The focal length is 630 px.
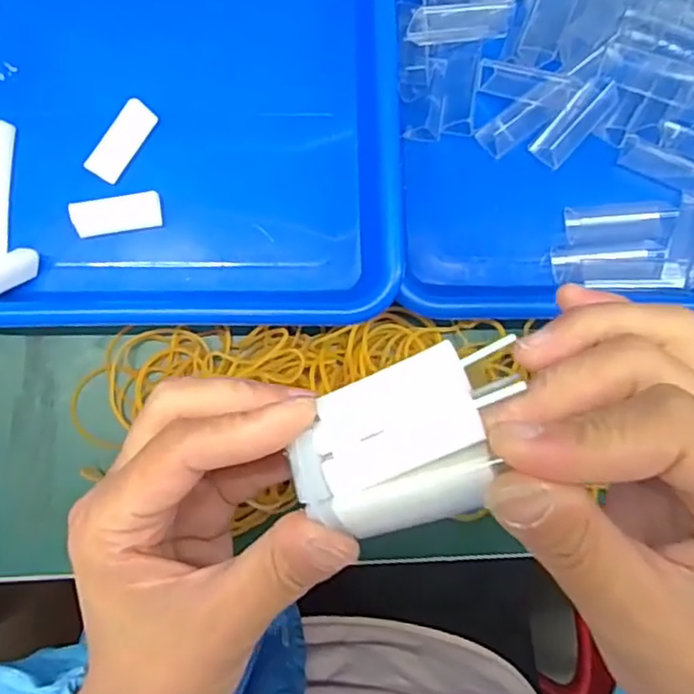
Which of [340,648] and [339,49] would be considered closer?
[339,49]

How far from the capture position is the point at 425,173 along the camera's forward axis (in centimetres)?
35.4

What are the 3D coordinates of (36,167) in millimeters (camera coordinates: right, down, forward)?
(-174, -100, 326)

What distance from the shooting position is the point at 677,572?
0.175 meters

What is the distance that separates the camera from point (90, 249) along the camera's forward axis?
323 millimetres

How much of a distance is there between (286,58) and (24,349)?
22.7cm

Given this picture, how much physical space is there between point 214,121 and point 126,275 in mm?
106

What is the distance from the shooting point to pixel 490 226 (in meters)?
0.354

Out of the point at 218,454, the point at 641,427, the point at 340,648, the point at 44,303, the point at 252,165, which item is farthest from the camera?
the point at 340,648

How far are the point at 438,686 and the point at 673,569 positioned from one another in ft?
0.945

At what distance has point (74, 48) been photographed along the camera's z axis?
0.348 metres

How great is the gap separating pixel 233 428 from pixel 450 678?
322 millimetres

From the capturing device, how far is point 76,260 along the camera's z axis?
32.1 centimetres

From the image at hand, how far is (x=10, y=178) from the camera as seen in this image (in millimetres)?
323

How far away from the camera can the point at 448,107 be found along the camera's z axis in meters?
0.353

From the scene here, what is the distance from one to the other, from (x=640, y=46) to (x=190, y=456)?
1.097ft

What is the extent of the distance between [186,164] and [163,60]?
81 mm

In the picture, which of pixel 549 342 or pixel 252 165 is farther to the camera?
pixel 252 165

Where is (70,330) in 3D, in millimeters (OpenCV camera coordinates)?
(-146, -9, 318)

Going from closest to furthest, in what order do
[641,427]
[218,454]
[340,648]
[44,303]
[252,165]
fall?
[641,427] < [218,454] < [44,303] < [252,165] < [340,648]

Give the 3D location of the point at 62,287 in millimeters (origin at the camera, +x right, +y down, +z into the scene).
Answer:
(-150, -31, 315)

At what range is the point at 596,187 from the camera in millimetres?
360
